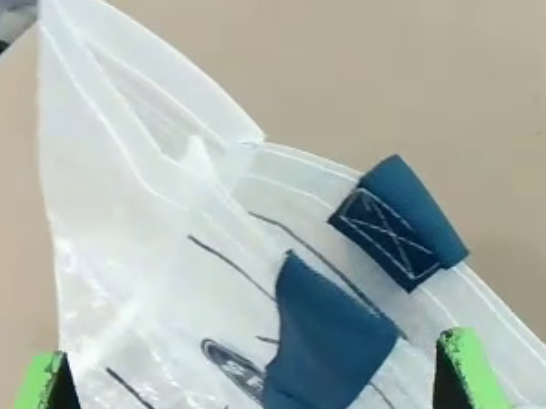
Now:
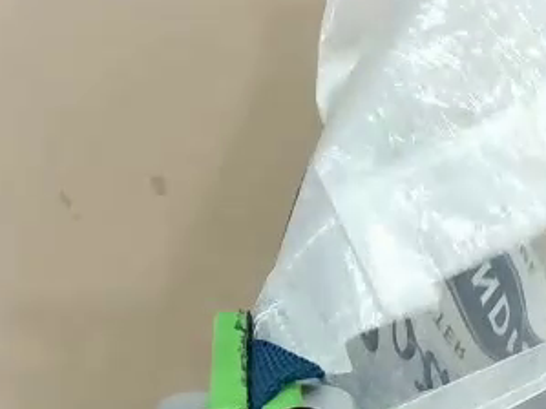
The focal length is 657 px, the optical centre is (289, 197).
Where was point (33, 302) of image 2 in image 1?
out of view
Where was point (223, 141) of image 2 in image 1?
out of view
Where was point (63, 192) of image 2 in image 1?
out of view
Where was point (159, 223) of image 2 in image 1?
out of view
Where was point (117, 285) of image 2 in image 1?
out of view
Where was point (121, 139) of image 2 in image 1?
out of view
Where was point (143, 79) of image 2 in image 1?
out of view
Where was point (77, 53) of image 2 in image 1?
out of view
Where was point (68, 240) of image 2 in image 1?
out of view
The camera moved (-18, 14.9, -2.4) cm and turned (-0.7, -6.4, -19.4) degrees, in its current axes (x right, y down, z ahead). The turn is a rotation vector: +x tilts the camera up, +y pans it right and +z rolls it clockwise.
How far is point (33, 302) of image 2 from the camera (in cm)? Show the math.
Match in image 1: out of view, so can't triangulate
Estimated depth ≈ 38.3 cm
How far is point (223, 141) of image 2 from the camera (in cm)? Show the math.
Match in image 1: out of view, so can't triangulate
Estimated depth ≈ 40.8 cm
